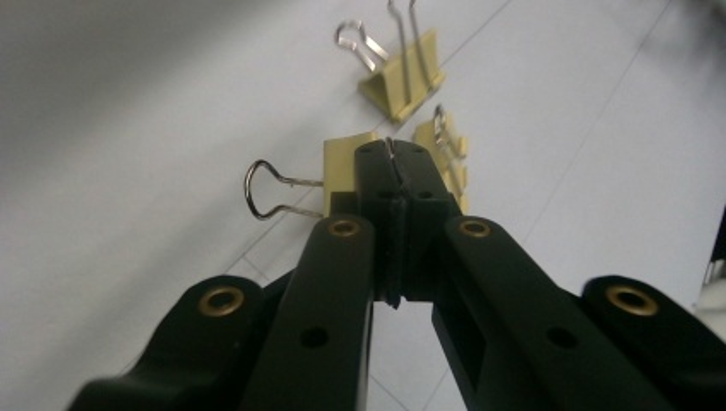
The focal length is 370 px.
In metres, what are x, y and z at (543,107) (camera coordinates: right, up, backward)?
(0.107, 0.059, -0.219)

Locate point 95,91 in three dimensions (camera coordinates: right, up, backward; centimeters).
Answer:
(-10.0, 4.3, -13.8)

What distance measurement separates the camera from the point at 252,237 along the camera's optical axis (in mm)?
142

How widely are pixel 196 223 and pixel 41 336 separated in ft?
0.18

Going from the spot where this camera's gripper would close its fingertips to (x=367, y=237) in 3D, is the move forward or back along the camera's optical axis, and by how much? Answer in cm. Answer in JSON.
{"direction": "back", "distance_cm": 2.9}

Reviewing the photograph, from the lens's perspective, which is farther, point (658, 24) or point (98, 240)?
point (658, 24)

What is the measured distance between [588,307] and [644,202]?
0.21 m

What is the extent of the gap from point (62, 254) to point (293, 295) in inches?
4.13

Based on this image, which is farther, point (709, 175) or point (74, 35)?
point (709, 175)

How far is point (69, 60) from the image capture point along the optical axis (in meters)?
0.14

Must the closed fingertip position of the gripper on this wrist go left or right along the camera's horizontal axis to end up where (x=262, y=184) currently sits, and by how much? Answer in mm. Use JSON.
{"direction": "left", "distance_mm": 45}

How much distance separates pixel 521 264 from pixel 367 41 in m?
0.15

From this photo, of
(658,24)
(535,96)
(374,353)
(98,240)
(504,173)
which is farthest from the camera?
(658,24)

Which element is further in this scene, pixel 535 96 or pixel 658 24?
pixel 658 24

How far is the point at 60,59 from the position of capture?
13.7 centimetres

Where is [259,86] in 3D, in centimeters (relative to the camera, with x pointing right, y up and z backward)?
(-4.5, 5.2, -16.1)

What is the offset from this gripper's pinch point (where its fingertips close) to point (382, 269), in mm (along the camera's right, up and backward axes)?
(0, -21, 13)

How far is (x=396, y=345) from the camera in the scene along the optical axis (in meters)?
0.15

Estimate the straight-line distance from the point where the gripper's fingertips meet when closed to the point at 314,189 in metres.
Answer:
0.05

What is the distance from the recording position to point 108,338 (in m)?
0.12

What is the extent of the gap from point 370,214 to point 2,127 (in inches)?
5.18

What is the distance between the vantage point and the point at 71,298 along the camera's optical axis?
0.388 ft

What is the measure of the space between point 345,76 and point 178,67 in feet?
0.24

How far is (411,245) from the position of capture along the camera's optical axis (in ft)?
0.30

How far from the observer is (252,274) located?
13.8 cm

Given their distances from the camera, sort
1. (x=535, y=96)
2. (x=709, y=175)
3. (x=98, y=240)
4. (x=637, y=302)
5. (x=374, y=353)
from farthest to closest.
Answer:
1. (x=709, y=175)
2. (x=535, y=96)
3. (x=374, y=353)
4. (x=98, y=240)
5. (x=637, y=302)

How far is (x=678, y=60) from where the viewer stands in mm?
287
